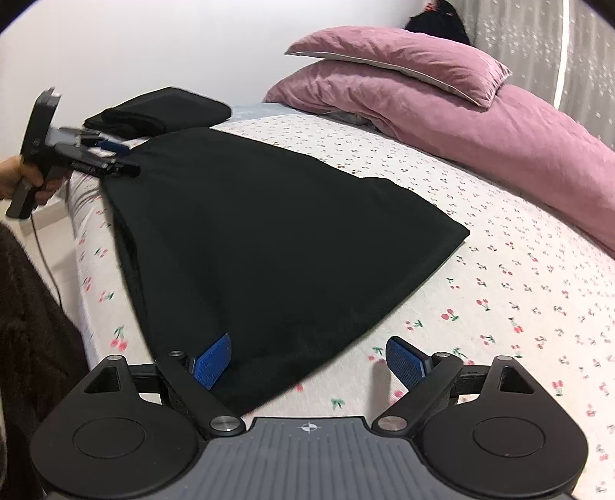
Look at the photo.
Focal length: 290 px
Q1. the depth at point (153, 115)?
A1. About 44.9 centimeters from the camera.

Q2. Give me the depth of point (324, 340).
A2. About 15.7 centimeters.

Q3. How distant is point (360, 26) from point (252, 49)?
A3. Roughly 81.7 centimeters in a straight line.

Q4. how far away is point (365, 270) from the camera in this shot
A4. It's about 20.3 centimeters away.

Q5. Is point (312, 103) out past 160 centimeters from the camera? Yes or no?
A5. no

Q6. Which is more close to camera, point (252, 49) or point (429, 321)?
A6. Point (429, 321) is closest.

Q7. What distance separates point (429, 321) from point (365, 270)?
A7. ~5.8 centimeters

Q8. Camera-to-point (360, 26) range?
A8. Looks like 62.8 centimeters.

